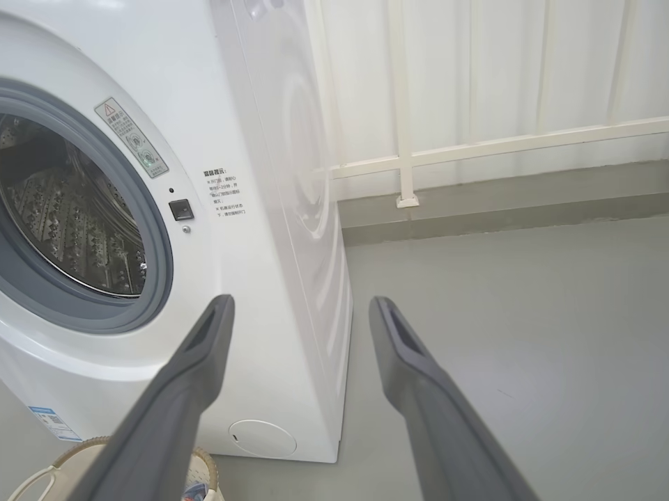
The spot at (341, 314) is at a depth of 68.0cm.
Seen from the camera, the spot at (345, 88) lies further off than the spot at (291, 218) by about 74.2cm.
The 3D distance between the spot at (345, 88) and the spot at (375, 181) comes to 32.2cm.
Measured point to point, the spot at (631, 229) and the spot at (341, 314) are 87.9cm apart.
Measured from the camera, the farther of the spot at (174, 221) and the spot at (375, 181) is the spot at (375, 181).
